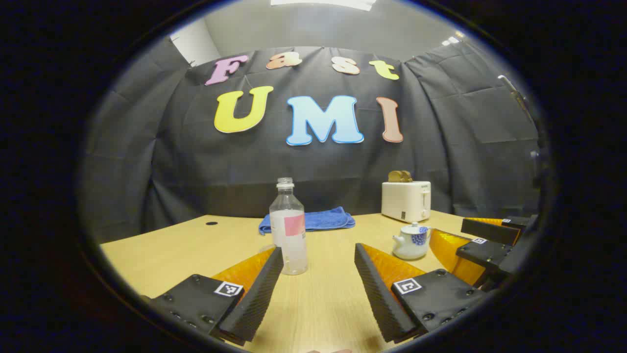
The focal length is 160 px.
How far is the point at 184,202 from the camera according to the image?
2.200ft

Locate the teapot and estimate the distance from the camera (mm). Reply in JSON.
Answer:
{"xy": [411, 241], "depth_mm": 245}

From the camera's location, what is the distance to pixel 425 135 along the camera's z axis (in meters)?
0.730

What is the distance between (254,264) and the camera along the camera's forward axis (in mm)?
106

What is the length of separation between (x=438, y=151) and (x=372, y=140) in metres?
0.466

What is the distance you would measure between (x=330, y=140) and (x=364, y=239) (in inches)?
19.86

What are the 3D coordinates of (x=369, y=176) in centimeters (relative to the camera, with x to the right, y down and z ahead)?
(25.8, -1.4, 71.5)

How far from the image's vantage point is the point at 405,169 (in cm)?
73.0

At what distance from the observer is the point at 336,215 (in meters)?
0.617

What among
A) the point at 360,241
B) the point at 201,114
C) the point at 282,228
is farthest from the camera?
the point at 201,114

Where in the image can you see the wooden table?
(161, 255)

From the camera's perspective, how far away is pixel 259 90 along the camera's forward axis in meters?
0.710

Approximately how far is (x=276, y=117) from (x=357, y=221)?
0.667 meters

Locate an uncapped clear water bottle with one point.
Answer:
[289, 228]

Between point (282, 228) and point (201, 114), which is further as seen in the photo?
point (201, 114)

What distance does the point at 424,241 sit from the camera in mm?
233

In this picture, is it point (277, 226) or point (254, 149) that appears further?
point (254, 149)

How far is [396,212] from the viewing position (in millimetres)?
571

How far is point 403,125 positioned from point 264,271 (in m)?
0.944

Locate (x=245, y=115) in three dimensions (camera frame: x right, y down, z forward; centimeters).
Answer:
(-36.4, -37.5, 70.4)
